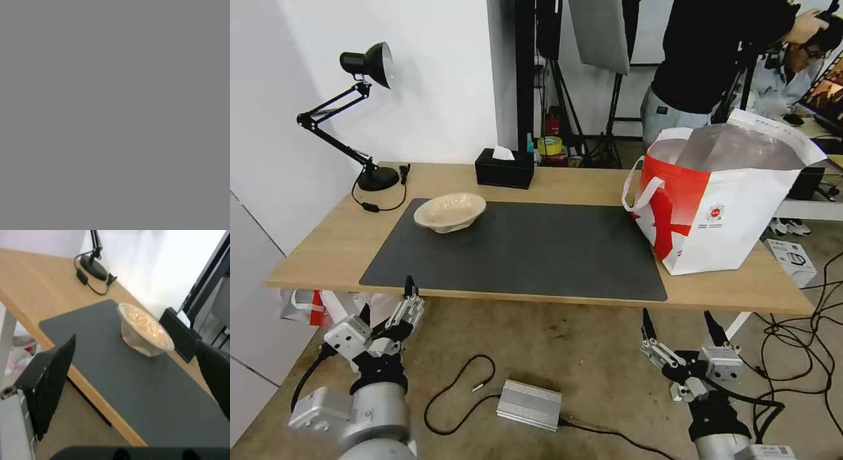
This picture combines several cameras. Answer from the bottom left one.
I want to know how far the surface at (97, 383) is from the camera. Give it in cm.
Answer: about 34.5cm
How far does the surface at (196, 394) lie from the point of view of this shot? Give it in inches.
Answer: about 21.8in
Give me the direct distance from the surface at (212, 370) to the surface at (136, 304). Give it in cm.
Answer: about 77.5cm
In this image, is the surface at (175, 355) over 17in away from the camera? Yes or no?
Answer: yes
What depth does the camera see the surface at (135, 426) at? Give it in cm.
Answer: about 32.5cm
